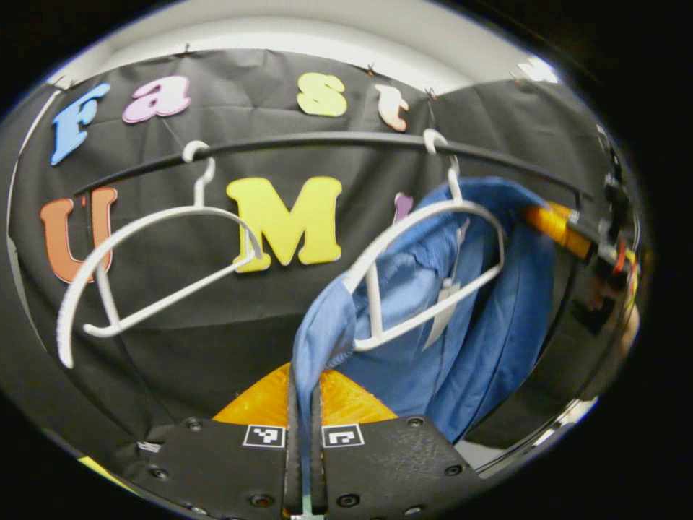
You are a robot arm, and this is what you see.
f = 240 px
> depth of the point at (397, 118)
roughly 734 mm
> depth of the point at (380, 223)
roughly 791 mm
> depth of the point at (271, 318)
roughly 620 mm
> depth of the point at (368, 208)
roughly 762 mm
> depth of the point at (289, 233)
roughly 625 mm
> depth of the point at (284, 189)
roughly 603 mm
